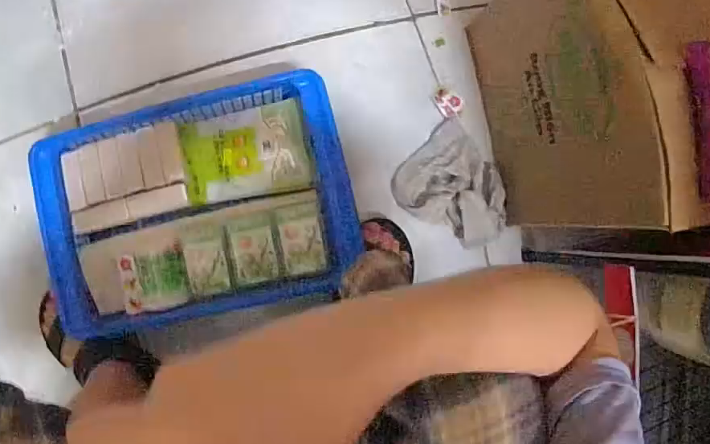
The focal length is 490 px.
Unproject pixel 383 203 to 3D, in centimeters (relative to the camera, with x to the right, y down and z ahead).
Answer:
(3.8, -2.5, 65.5)

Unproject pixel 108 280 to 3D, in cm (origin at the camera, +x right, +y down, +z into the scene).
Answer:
(-30.5, 7.3, 55.7)

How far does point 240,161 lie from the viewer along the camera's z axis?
585mm

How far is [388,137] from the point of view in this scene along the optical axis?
66.7 cm

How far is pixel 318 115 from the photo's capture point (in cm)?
56.4

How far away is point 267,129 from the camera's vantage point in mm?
588

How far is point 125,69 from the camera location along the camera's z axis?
2.015 ft

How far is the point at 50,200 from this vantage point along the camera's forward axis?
0.517 meters

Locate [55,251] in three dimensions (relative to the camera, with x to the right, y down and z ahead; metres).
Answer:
(-0.364, 0.034, 0.523)

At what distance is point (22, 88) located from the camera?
0.578 m

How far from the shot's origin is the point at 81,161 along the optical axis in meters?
0.542

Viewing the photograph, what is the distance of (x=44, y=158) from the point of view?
0.511 metres
